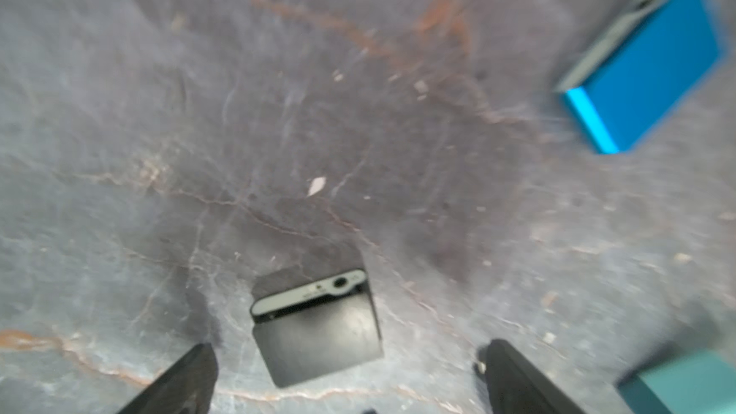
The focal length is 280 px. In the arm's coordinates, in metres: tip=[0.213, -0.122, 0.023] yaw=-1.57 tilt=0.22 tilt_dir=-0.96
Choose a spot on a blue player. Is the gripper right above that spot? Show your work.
Blue player: at (647, 69)
Going straight down, the gripper lands at: (341, 339)
Gap right in the image ≈ 0.090 m
Gap up in the image ≈ 0.086 m
Image right, in the arm's axes = (cos(yaw), sin(yaw)) = (cos(-1.57), sin(-1.57)) = (0.001, -1.000)
Image up, in the arm's axes = (-sin(yaw), cos(yaw)) = (1.000, 0.001)
Move = gap right * image right + gap up * image up = 0.090 * (0.001, -1.000) + 0.086 * (1.000, 0.001) = (0.086, -0.090) m
Target = tip + move = (0.213, -0.122) + (0.086, -0.090) = (0.299, -0.212) m
Distance to move = sqrt(0.086^2 + (-0.090)^2) = 0.124 m
Lined up (within 0.02 m)? 0.124 >= 0.02, so no
